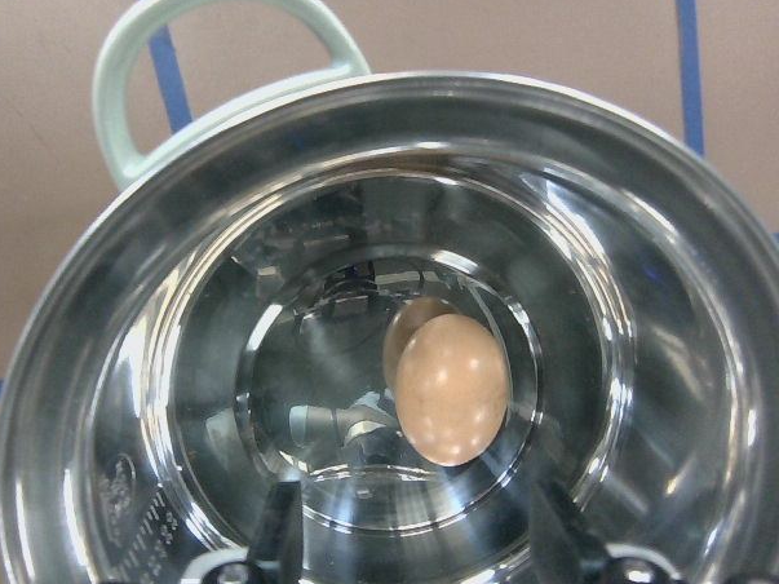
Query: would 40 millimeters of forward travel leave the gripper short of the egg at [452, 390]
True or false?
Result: true
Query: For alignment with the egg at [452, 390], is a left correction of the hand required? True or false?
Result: false
